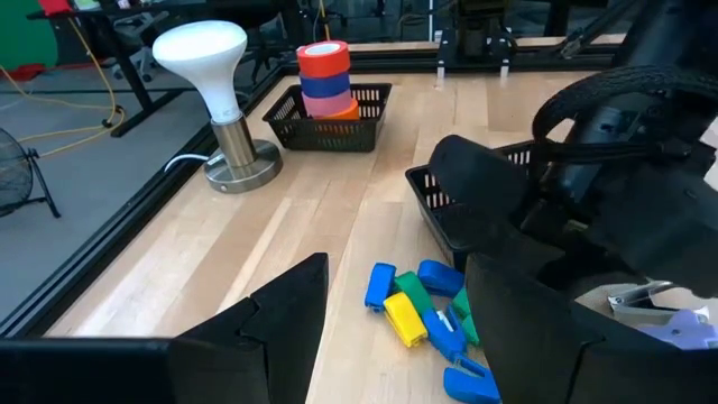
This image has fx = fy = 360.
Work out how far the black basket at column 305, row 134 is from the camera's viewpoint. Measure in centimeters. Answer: 48.4 centimetres
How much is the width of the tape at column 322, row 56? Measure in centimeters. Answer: 6.0 centimetres
